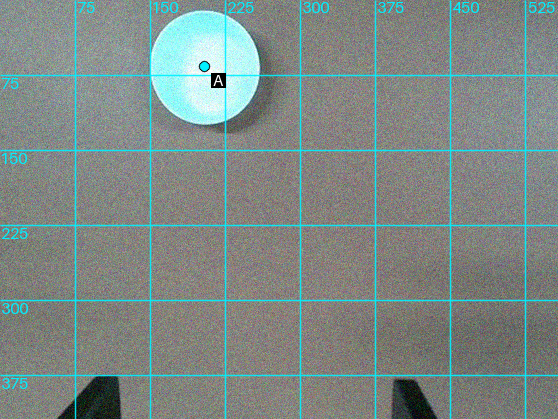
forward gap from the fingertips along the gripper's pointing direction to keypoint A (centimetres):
39.6
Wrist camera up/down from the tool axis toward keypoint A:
up
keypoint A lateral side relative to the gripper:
left
